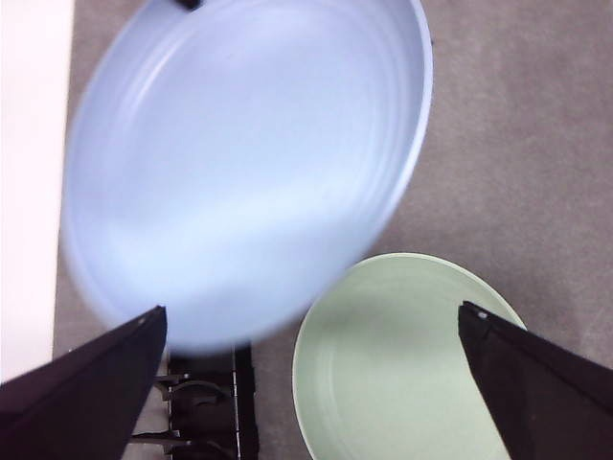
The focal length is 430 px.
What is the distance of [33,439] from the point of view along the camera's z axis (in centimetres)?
7.7

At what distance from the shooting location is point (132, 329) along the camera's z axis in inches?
4.40

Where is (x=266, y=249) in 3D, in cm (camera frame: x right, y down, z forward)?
(-2.5, 1.0, 23.1)

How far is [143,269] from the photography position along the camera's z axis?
25.1 cm

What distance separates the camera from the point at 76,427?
8.9cm

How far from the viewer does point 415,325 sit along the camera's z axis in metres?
0.343

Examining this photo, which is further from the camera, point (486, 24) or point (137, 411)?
point (486, 24)

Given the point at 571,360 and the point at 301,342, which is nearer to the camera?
the point at 571,360

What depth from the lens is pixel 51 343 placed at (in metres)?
0.689

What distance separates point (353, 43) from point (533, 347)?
17.5cm

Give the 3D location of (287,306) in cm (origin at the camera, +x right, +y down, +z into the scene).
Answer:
(-1.3, 3.7, 21.4)

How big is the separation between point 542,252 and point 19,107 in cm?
79.0

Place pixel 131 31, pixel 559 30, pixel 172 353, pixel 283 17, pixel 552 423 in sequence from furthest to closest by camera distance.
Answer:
pixel 172 353 > pixel 559 30 > pixel 131 31 > pixel 283 17 > pixel 552 423

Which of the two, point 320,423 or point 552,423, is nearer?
point 552,423

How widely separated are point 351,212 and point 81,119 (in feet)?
0.626

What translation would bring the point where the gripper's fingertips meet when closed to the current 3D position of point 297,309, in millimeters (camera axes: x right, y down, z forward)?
(-8, 11, 78)

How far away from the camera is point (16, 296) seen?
2.173 ft

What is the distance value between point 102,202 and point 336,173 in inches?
5.91

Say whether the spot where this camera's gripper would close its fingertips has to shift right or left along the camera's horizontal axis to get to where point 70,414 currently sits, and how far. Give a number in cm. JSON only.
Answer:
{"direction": "left", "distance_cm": 4.8}

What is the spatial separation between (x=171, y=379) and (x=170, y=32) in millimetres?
333

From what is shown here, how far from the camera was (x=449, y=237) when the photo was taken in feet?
1.114

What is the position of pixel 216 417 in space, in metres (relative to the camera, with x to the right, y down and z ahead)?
(-0.095, 0.183, 0.428)

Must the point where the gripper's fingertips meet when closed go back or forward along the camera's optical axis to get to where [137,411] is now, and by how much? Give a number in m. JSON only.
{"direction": "back", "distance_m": 0.020}

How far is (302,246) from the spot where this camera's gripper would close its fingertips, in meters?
0.090

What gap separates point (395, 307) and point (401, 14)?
0.223 m

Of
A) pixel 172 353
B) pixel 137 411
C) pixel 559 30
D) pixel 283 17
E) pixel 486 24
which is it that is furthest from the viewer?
pixel 172 353

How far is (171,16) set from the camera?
27.5 centimetres
